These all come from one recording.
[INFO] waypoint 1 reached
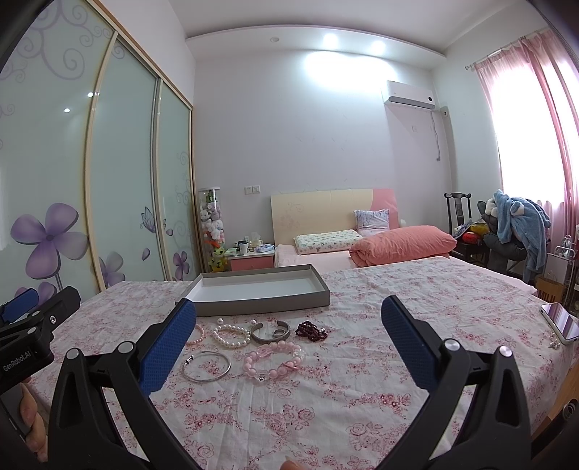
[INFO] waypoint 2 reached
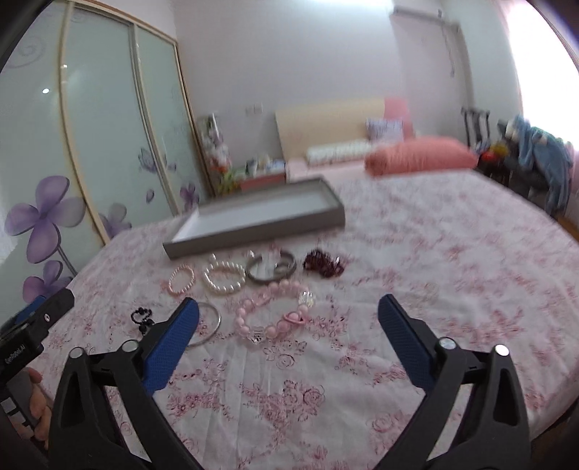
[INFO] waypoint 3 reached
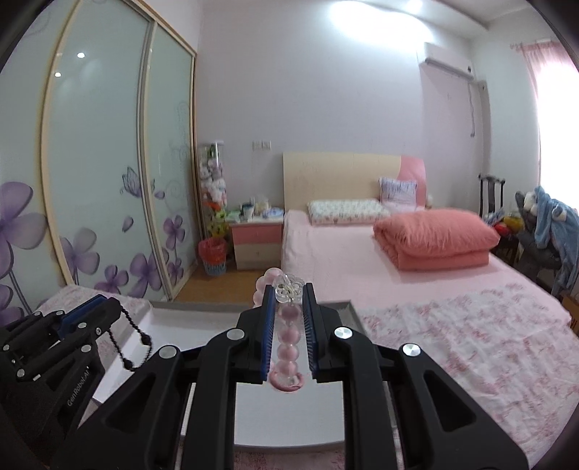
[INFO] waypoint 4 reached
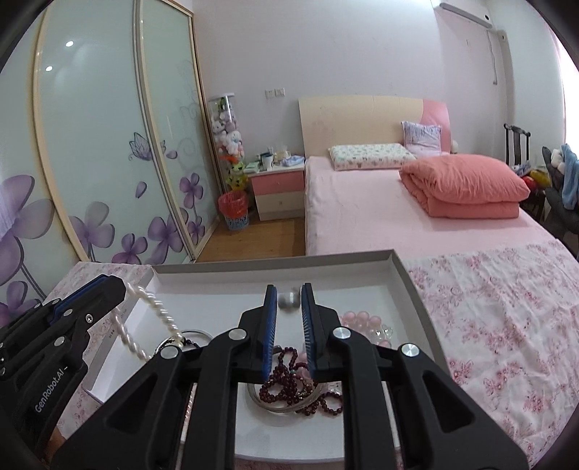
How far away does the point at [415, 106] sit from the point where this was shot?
approximately 156.8 cm
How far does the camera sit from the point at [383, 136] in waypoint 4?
approximately 175.2 cm
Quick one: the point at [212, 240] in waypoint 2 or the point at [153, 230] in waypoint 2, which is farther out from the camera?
the point at [153, 230] in waypoint 2
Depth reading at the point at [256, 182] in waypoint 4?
approximately 180.1 cm
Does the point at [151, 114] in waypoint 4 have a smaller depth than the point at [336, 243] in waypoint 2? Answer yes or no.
no
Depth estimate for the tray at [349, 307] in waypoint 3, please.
approximately 30.5 cm
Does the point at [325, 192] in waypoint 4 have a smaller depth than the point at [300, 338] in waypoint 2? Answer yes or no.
no
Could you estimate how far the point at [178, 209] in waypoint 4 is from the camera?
approximately 143.8 cm
